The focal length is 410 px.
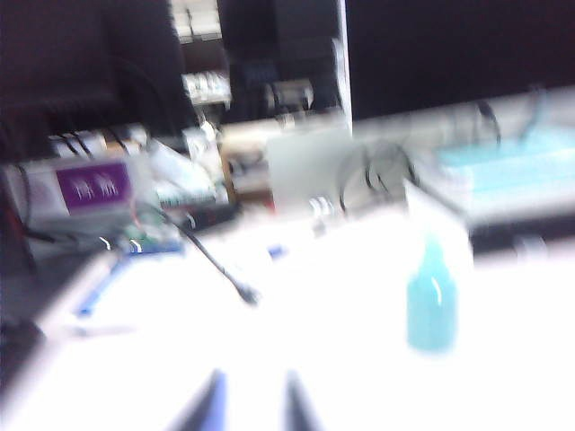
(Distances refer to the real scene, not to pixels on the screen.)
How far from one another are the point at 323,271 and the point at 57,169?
0.467 meters

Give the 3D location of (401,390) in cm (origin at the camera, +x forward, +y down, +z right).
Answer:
(33.3, 14.1, 8.6)

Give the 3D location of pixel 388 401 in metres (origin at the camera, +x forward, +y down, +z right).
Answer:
(0.324, 0.147, 0.074)

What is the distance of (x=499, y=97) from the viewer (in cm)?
56.0

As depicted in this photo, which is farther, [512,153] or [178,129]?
[178,129]

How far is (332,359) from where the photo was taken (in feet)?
1.230

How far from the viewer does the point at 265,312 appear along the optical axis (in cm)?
45.8

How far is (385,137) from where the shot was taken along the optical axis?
69.9cm

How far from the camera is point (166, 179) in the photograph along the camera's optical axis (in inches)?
30.43

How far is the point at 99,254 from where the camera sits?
2.072 ft

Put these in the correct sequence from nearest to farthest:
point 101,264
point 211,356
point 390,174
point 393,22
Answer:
1. point 211,356
2. point 393,22
3. point 101,264
4. point 390,174

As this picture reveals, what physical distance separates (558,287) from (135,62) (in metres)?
0.717

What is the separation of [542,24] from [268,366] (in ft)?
1.778

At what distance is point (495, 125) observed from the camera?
2.238 ft

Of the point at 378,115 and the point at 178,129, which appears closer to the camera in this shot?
the point at 378,115

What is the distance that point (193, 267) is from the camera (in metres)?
0.579

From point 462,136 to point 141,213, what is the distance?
572 millimetres

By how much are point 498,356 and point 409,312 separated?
8.0cm

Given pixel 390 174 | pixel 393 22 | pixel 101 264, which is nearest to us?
pixel 393 22

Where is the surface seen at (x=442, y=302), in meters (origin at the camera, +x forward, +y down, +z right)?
(0.358, 0.075, 0.129)

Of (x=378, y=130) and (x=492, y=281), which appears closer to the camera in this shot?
(x=492, y=281)

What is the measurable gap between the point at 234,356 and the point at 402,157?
0.465 m

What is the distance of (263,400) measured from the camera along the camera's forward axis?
342 millimetres
